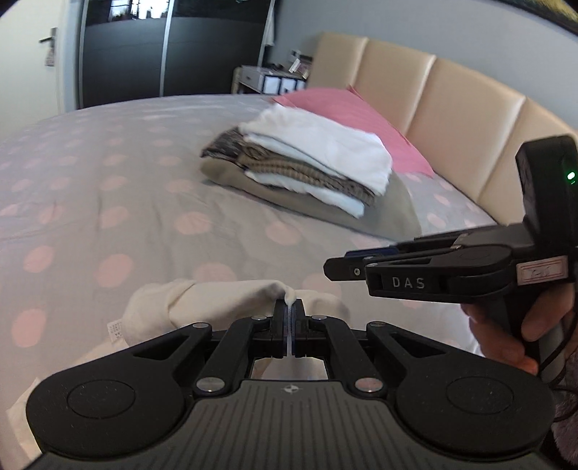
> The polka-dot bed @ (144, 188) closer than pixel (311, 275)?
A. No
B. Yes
A
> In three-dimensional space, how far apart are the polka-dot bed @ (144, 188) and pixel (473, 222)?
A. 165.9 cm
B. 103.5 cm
B
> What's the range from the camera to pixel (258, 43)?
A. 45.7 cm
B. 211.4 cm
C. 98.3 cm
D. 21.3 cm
B
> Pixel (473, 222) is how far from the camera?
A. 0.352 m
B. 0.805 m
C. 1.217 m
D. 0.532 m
B
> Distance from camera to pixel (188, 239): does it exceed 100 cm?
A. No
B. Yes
A
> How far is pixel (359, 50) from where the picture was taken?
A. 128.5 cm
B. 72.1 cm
A
